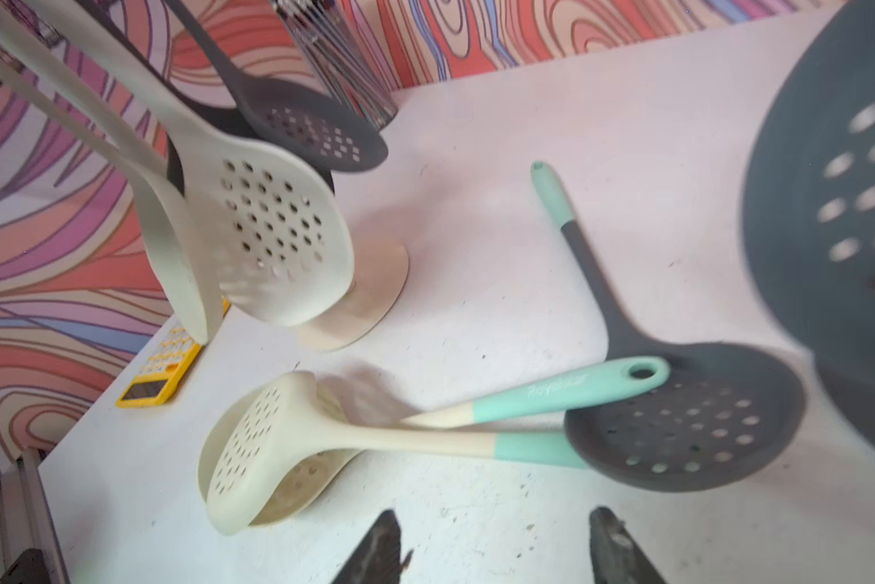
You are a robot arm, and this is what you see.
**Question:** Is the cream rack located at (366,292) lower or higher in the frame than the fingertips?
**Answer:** higher

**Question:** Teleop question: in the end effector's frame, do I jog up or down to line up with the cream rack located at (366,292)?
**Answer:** down

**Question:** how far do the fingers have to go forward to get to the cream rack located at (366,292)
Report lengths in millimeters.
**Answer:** ~293 millimeters

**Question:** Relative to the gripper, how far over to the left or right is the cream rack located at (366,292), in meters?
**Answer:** 0.131 meters to the left

